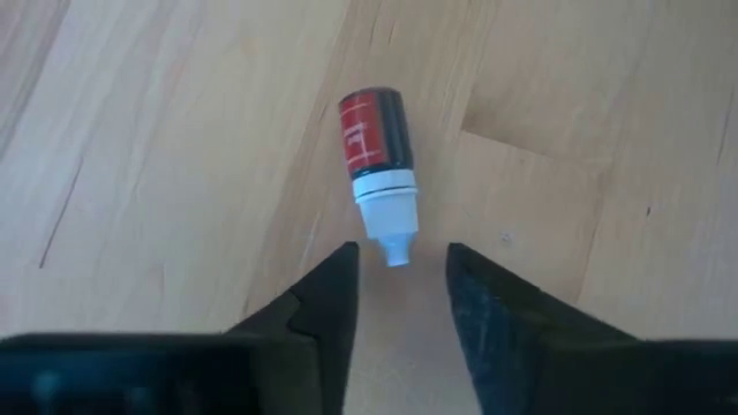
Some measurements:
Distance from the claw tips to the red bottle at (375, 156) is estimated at 3.5 cm.
